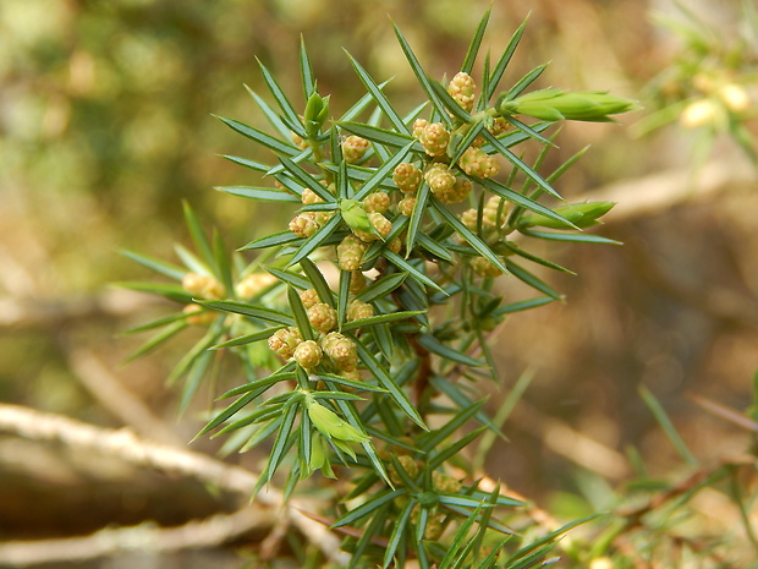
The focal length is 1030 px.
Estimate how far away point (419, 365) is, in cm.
12.5
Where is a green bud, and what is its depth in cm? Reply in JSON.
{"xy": [566, 105], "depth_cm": 10.5}
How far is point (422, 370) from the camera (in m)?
0.12
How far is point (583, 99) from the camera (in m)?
0.10
